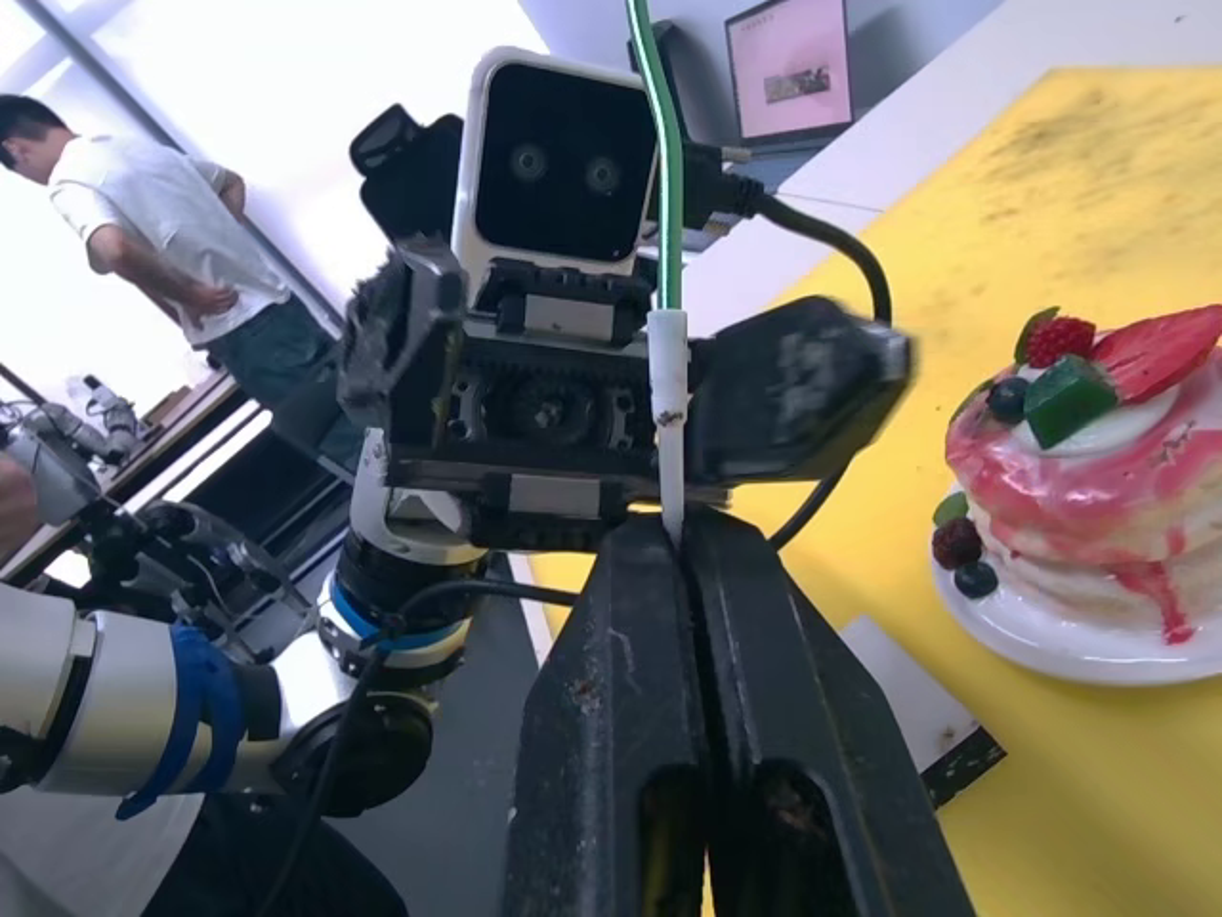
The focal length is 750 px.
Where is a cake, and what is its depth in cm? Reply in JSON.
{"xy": [1083, 457], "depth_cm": 21.2}
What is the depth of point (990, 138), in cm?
53.2
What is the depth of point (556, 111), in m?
0.171
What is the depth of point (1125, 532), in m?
0.209
